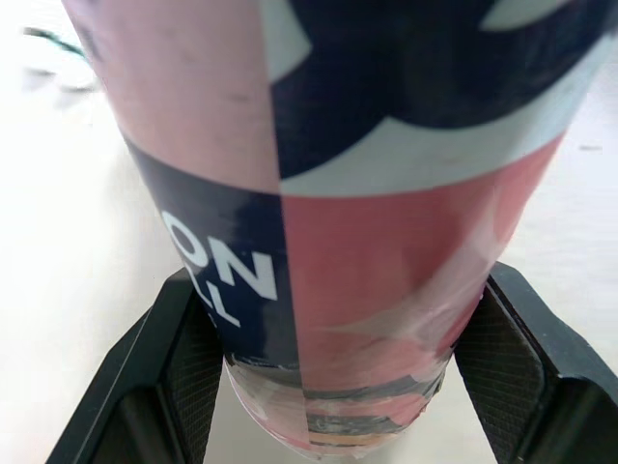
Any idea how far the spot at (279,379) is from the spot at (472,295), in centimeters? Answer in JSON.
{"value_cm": 3.5}
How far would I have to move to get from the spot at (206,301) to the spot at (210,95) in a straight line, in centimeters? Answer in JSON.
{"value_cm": 3.5}
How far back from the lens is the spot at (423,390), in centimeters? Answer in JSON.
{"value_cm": 7.5}
